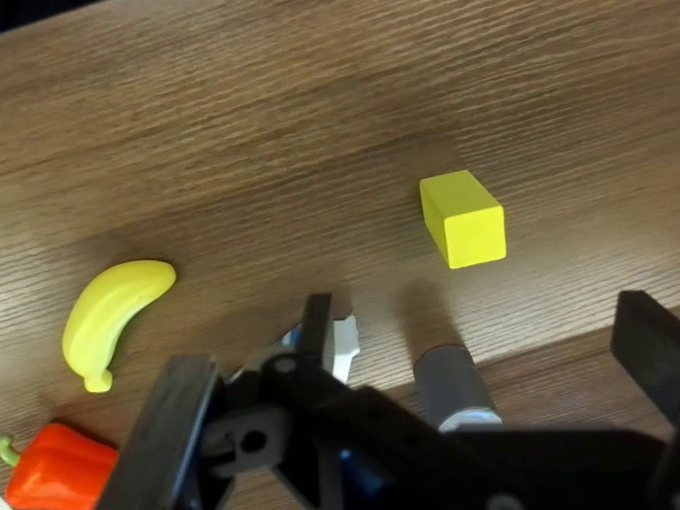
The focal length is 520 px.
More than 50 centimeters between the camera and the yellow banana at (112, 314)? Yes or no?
no
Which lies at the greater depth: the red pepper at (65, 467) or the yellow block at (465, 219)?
the red pepper
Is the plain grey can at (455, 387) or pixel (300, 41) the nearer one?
pixel (300, 41)
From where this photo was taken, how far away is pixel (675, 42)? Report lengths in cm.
26.5 centimeters
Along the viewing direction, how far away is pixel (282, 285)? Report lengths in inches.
12.7 inches
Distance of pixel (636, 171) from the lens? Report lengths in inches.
11.7 inches
